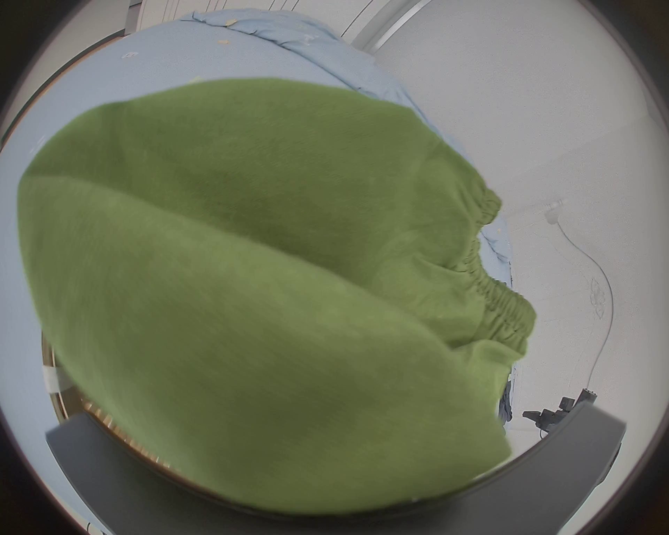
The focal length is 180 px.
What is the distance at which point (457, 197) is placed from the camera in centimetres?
10.6

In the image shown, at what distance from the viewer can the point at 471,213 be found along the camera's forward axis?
11.4 centimetres

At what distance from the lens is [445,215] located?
4.36 inches

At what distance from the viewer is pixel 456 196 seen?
0.106 metres

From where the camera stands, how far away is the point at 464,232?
4.57 inches

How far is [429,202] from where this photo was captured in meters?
0.107

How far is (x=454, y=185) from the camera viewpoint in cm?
10.5
